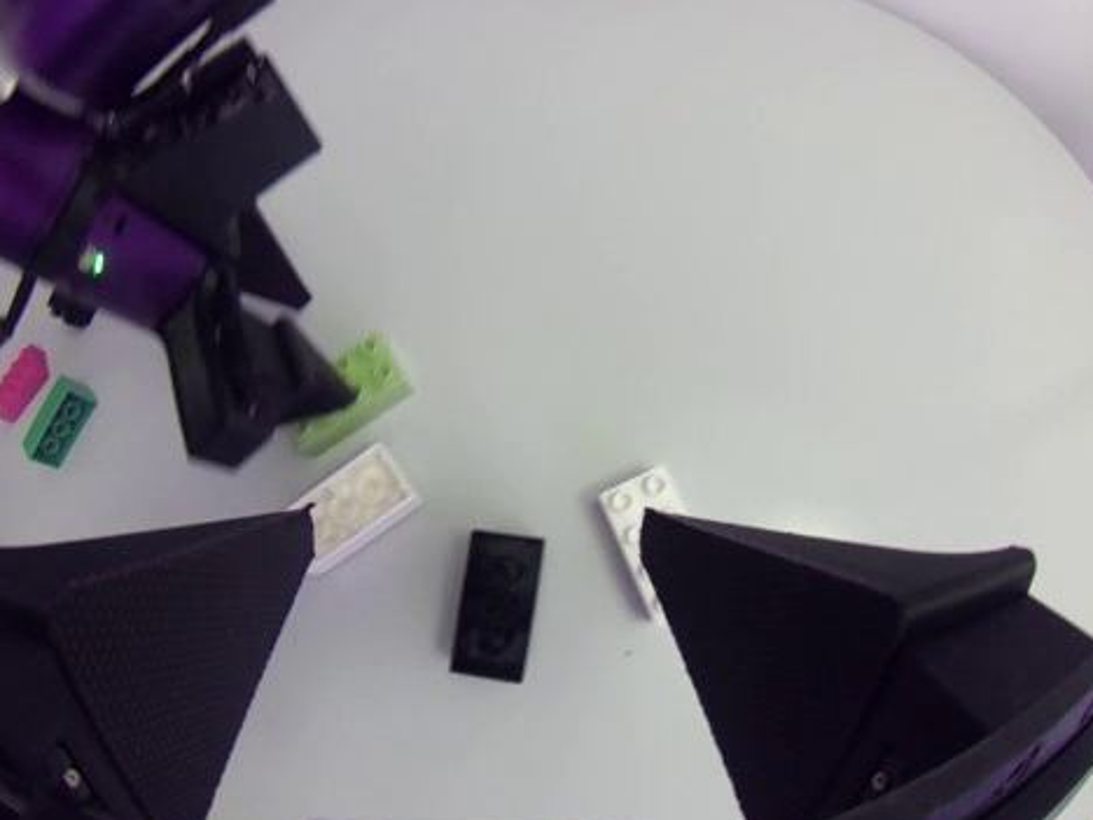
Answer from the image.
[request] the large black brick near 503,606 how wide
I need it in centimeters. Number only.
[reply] 3.0
